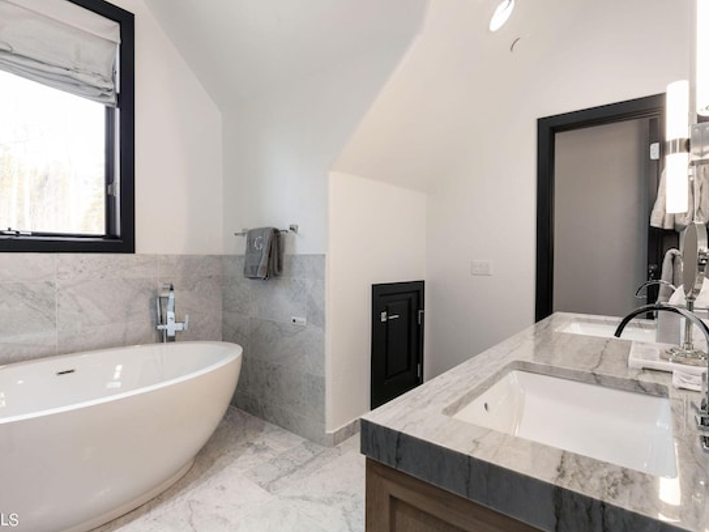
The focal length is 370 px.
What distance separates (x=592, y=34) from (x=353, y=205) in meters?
1.90

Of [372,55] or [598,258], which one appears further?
[598,258]

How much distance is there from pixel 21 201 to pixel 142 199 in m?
0.65

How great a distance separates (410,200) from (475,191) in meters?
0.50

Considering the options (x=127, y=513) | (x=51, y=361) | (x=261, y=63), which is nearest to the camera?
(x=127, y=513)

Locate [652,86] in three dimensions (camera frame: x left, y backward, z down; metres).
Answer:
(-1.80, -2.30, -1.08)

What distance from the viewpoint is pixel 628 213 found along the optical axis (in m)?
3.11

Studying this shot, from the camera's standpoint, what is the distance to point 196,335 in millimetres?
2801

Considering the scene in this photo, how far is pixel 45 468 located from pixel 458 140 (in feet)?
9.66

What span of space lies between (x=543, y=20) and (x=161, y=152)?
8.74ft

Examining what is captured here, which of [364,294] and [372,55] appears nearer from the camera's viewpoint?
[372,55]

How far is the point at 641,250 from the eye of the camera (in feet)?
9.64

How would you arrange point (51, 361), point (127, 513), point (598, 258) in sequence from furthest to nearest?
point (598, 258), point (51, 361), point (127, 513)

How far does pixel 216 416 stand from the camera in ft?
6.27

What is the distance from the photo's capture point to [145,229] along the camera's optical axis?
99.8 inches

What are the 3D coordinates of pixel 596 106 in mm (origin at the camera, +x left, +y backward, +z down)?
(-1572, -2471, -1040)

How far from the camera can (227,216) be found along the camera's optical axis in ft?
9.62

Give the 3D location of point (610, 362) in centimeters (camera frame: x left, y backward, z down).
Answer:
(-79, -118, 30)

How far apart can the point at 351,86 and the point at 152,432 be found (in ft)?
6.65

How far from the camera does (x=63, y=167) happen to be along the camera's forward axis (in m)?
2.26

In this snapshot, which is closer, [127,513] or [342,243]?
[127,513]

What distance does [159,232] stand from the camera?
8.58 feet

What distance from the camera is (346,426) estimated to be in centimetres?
242
